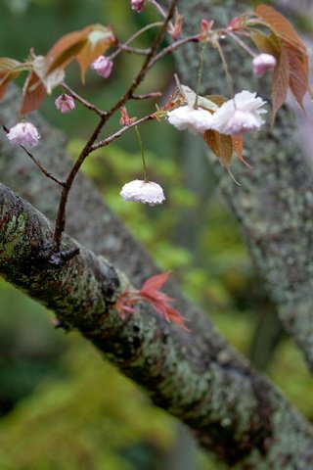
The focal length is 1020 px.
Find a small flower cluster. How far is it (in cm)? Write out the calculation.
Location: (223, 117)
Edge pixels: (169, 121), (266, 111)
Span in the image = √((266 − 169)² + (121 − 111)²) = 98 px
True span ≈ 7.6 cm
Depth = focal length × true span ÷ span in the image = 1020 × 7.6 ÷ 98 = 79.1 cm
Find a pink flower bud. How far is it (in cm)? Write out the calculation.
Location: (143, 192)
Edge pixels: (121, 189), (163, 195)
Span in the image = √((163 − 121)² + (195 − 189)²) = 42 px
True span ≈ 3.7 cm
Depth = focal length × true span ÷ span in the image = 1020 × 3.7 ÷ 42 = 89.9 cm
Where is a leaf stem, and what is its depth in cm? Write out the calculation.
Location: (200, 73)
Edge pixels: (195, 109), (204, 41)
Span in the image = √((204 − 195)² + (109 − 41)²) = 69 px
True span ≈ 5.3 cm
Depth = focal length × true span ÷ span in the image = 1020 × 5.3 ÷ 69 = 78.3 cm
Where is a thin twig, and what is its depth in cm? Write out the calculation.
Location: (120, 132)
Edge pixels: (90, 150), (153, 115)
Span in the image = √((153 − 90)² + (150 − 115)²) = 72 px
True span ≈ 6.1 cm
Depth = focal length × true span ÷ span in the image = 1020 × 6.1 ÷ 72 = 86.4 cm
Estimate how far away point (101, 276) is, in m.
1.185
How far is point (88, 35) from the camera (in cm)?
77.6
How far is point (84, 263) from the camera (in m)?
1.133
